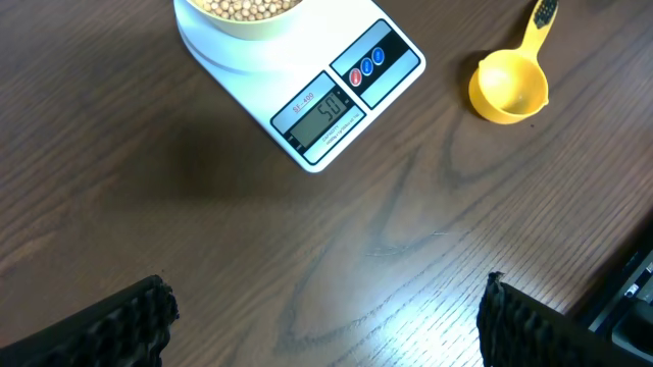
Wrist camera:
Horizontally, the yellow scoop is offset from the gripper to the right.
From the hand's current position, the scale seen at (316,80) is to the left.
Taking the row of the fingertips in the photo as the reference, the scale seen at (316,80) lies above it.
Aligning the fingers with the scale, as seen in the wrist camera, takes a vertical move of 1.0 in up.
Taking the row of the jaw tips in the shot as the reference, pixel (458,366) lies below it.
